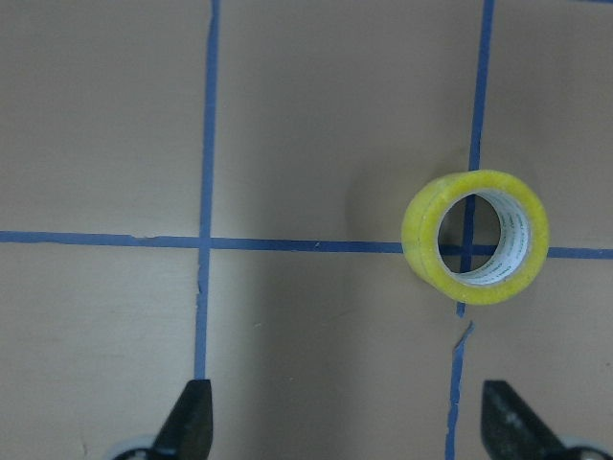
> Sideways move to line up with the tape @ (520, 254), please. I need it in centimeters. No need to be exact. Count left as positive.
-16
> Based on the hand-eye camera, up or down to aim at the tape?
up
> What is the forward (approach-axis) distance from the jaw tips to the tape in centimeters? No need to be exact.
22
